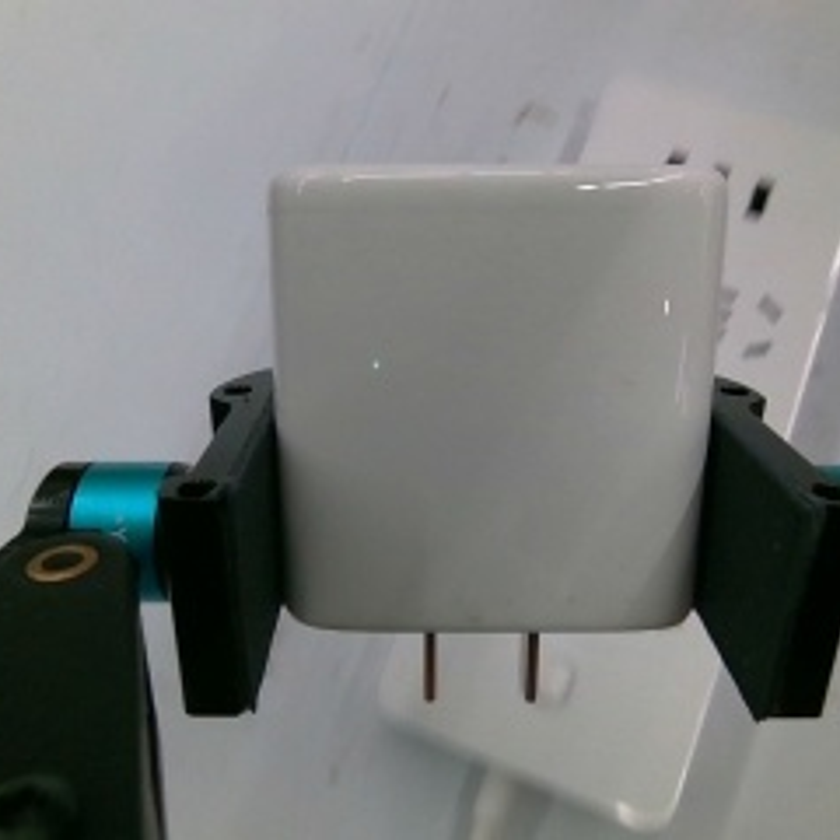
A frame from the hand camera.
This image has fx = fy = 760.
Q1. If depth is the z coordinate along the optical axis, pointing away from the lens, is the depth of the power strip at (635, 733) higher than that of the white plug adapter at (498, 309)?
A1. Yes

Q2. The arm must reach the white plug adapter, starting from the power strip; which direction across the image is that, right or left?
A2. Left

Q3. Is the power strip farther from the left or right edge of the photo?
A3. Left

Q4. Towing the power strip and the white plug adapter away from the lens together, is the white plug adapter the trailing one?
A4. Yes

